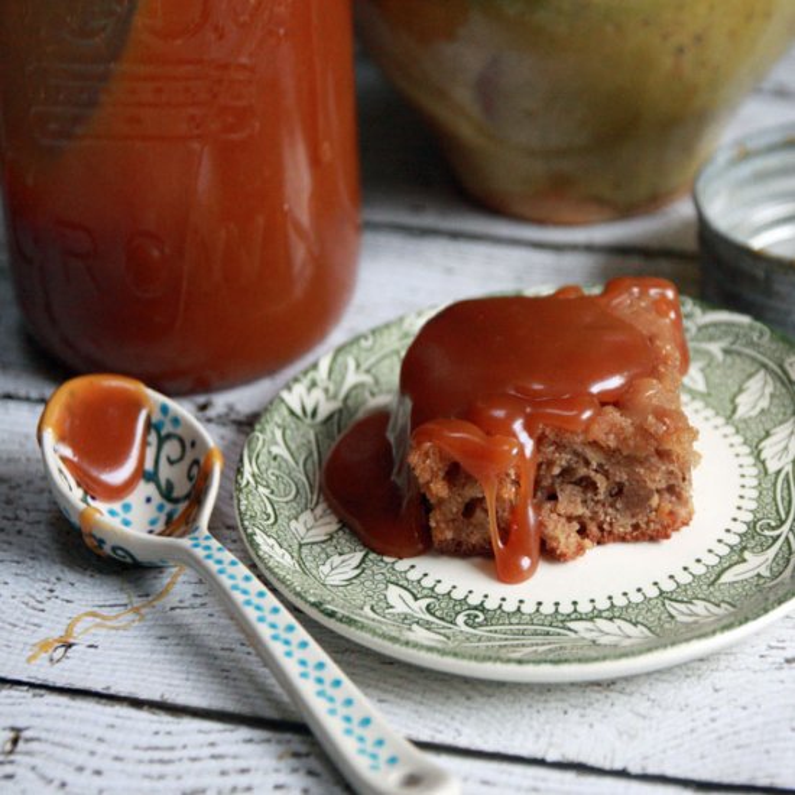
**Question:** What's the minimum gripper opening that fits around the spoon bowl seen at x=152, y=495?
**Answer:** Approx. 0.045 metres.

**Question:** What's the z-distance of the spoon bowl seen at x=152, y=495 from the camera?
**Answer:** Approx. 0.507 metres.

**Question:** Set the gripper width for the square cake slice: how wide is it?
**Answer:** Approx. 0.072 metres.

